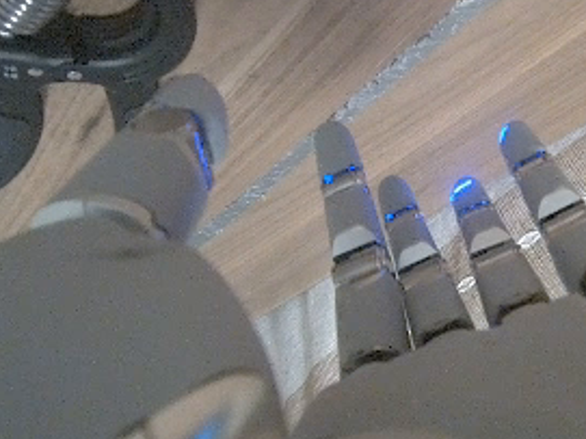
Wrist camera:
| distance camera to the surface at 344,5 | 21.9 cm |
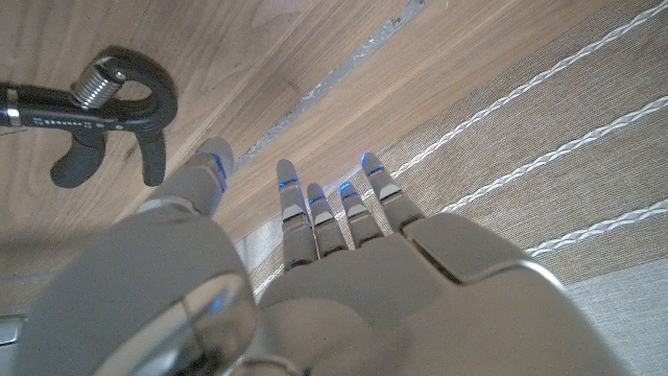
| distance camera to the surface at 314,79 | 24.8 cm |
